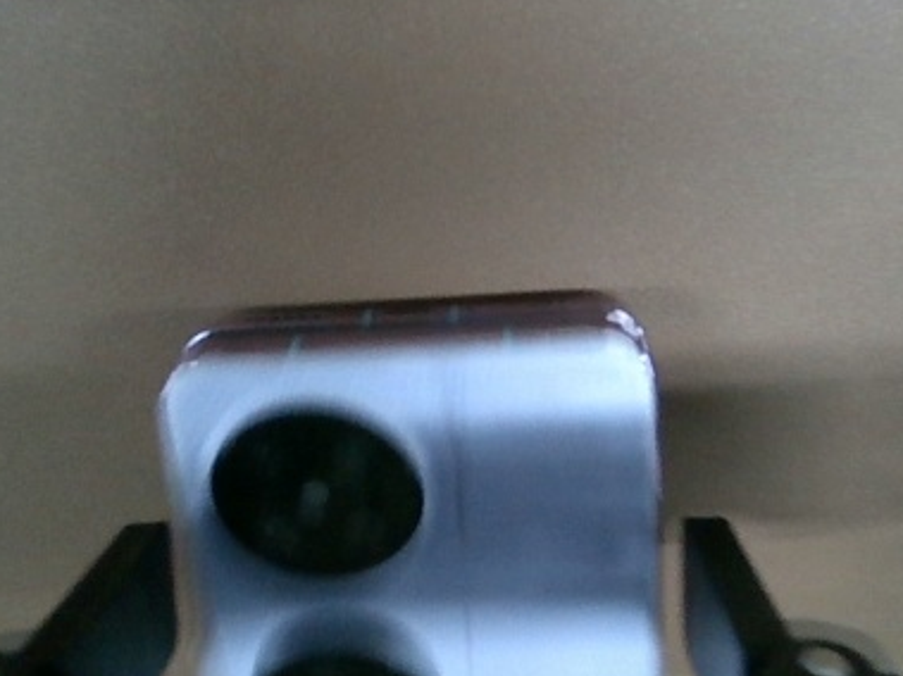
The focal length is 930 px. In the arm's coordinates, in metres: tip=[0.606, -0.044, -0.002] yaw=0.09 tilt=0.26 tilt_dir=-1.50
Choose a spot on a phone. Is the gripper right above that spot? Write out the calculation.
Phone: at (413, 482)
Going straight down, the gripper lands at: (428, 541)
Offset right in the picture: about -0.001 m
Offset up in the picture: about 0.026 m
Picture right, in the arm's axes = (cos(yaw), sin(yaw)) = (cos(0.09), sin(0.09)) = (0.996, 0.090)
Picture up, in the arm's axes = (-sin(yaw), cos(yaw)) = (-0.090, 0.996)
Move = offset right * picture right + offset up * picture up = -0.001 * (0.996, 0.090) + 0.026 * (-0.090, 0.996) = (-0.003, 0.026) m
Target = tip + move = (0.606, -0.044) + (-0.003, 0.026) = (0.603, -0.018) m
Length of the move = sqrt((-0.003)^2 + 0.026^2) = 0.026 m
Lined up (within 0.02 m)? 0.026 >= 0.02, so no
